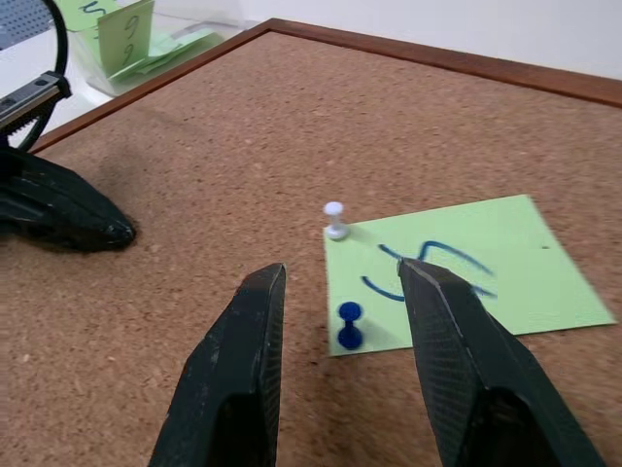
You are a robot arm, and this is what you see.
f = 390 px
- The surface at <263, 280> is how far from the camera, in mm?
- 83 mm
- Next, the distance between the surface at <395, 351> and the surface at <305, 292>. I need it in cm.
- 3.6 cm
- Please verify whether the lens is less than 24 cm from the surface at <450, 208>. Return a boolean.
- True
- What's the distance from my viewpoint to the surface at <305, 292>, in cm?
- 12.9 cm
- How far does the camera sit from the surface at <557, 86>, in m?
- 0.175 m
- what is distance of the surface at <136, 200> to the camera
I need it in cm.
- 18.8 cm
